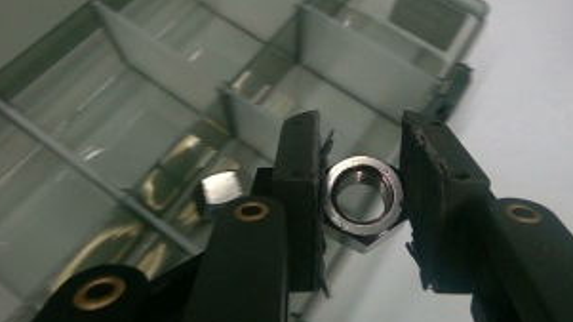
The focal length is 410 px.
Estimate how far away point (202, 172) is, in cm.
17.2
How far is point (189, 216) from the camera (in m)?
0.165
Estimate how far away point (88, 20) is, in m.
0.162
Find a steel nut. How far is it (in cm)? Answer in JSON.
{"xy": [362, 172], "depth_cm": 9.5}
